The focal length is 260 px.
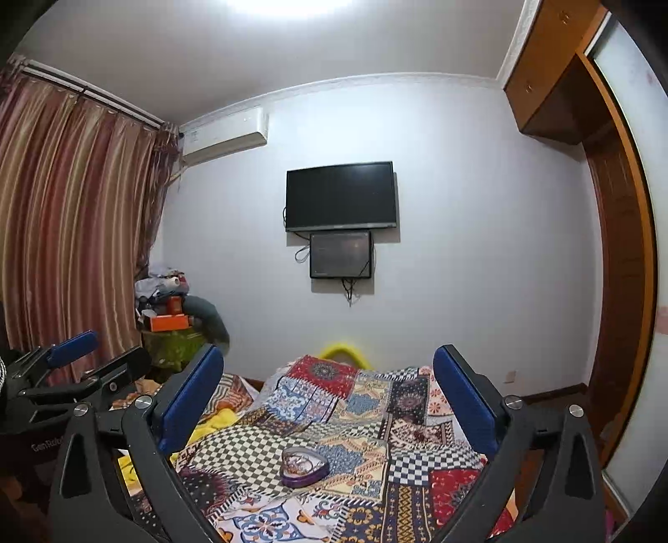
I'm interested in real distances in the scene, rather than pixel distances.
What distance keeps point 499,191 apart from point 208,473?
1.99m

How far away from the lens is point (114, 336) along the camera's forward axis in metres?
1.40

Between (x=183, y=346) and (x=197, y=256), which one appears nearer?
(x=183, y=346)

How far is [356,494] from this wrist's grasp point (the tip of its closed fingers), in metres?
0.39

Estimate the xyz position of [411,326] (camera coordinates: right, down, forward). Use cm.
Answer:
(54.5, 32.0, 156.6)

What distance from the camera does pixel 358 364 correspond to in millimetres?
1621

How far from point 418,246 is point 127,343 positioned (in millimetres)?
2190

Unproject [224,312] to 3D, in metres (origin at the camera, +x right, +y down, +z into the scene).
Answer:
(-0.786, 0.284, 1.896)

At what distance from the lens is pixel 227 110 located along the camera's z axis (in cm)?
187.6

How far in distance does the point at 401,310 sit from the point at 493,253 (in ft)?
2.39

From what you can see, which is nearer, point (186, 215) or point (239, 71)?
point (239, 71)

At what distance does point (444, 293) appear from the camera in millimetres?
1507

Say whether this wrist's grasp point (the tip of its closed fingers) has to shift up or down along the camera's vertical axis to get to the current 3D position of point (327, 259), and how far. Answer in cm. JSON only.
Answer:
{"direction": "up", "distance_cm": 14.1}

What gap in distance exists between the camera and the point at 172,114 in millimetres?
1758

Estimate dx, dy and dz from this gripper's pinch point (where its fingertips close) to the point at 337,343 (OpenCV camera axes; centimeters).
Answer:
(8.1, 41.0, 155.8)

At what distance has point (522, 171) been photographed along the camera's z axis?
4.350 ft

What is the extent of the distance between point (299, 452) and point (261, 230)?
1.59m

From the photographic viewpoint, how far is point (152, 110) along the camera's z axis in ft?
5.19

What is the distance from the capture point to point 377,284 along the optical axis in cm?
161.5

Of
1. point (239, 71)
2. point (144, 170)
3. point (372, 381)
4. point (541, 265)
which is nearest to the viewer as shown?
point (372, 381)

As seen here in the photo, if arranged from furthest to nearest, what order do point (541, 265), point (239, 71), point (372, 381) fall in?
point (239, 71), point (541, 265), point (372, 381)

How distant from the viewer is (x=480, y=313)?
1.44 meters

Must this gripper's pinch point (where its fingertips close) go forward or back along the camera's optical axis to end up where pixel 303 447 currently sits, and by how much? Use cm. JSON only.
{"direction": "forward", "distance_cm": 35.8}

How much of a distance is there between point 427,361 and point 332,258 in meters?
0.92

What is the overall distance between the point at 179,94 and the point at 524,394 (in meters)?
3.64

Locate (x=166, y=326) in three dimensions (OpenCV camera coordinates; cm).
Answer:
(-106.3, 33.5, 146.5)

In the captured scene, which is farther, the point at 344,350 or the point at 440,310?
the point at 344,350
